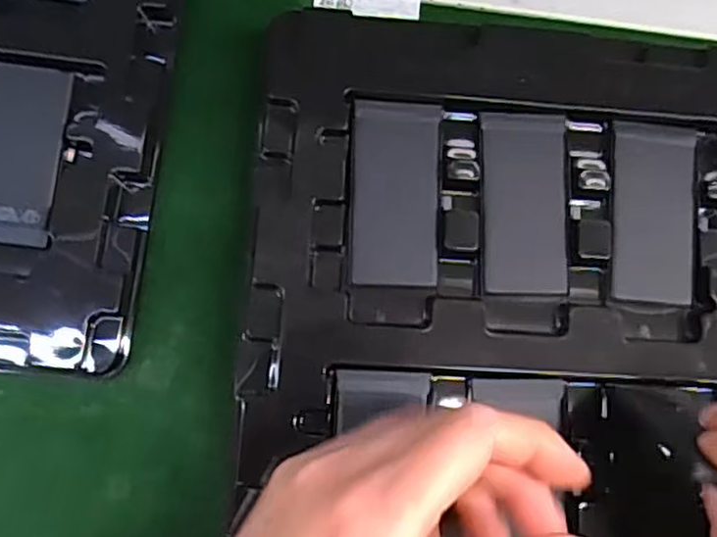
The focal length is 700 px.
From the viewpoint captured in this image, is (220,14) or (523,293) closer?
(523,293)

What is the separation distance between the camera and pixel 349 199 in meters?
0.284

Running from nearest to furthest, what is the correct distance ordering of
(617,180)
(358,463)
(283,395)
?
(358,463), (283,395), (617,180)

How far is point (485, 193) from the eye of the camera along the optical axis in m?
0.288

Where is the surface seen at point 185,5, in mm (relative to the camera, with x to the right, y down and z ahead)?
(-78, -120, 323)

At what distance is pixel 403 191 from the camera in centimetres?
28.7

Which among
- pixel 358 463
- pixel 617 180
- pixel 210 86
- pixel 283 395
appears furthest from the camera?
pixel 210 86

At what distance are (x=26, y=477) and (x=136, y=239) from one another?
10.6 cm

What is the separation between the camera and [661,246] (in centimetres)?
28.9

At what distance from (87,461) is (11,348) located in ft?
0.182

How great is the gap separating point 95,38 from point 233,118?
6.6 centimetres

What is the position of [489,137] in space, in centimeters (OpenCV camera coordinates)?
(5.5, -5.5, 29.1)

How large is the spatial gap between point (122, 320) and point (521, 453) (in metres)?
0.176

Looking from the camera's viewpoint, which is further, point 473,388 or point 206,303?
point 206,303

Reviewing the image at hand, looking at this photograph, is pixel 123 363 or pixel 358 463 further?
pixel 123 363

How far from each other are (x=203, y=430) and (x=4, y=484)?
0.262 ft

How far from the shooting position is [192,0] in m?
0.324

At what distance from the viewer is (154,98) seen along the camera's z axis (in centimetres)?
31.1

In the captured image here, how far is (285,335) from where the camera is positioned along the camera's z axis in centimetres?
27.0

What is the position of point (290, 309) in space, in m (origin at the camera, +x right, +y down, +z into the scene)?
(-0.026, 0.016, 0.273)

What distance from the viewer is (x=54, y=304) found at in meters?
0.288

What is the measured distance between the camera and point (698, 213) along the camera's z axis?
29.1cm

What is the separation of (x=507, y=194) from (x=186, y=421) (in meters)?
0.167
